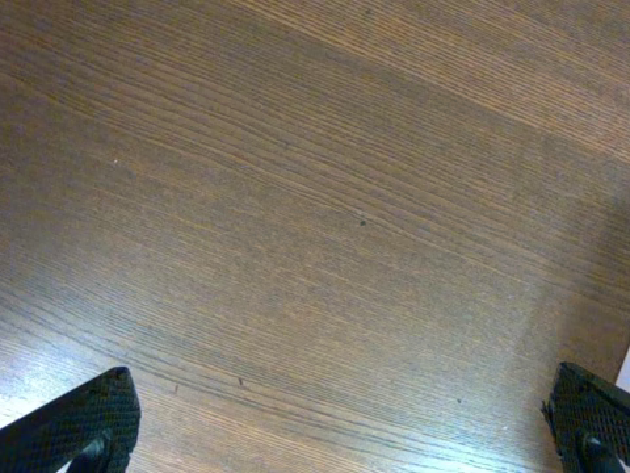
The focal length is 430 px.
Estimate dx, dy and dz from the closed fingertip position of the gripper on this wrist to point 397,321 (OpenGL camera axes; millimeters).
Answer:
(54, -28, -215)

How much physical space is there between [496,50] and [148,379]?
34.5cm

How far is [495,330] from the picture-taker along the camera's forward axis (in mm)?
306

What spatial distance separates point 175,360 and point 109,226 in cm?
10.8

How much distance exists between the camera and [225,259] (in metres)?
0.313

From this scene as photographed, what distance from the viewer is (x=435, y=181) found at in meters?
0.297

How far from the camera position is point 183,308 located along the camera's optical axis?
0.319 meters

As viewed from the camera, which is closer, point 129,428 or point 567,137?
point 129,428

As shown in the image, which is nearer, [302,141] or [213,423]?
[302,141]

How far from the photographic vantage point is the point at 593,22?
277 mm

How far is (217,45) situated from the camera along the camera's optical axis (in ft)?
0.971

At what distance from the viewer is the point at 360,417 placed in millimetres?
321

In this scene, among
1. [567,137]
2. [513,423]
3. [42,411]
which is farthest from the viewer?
[513,423]

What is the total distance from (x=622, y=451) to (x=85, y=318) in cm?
33.9

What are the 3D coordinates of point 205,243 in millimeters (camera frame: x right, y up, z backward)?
(-78, -5, -313)

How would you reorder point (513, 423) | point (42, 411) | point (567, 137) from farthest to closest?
point (513, 423) → point (567, 137) → point (42, 411)

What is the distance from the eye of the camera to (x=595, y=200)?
29.0cm

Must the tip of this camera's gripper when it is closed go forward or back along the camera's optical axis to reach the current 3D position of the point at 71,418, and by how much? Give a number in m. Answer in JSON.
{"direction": "back", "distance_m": 0.019}

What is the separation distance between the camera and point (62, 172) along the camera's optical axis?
12.33 inches

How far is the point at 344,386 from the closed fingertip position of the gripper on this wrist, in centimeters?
23.8

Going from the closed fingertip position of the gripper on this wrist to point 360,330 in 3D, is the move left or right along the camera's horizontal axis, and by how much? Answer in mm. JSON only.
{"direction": "right", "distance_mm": 27}

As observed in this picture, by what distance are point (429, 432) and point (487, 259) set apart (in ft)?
0.459

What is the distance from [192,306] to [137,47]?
18.4cm

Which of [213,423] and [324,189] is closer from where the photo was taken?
[324,189]

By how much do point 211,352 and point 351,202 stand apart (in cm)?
15.1

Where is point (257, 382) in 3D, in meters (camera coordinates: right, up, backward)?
(-0.042, -0.110, -0.322)

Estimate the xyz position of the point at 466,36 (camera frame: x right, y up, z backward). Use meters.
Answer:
(0.104, 0.137, -0.284)
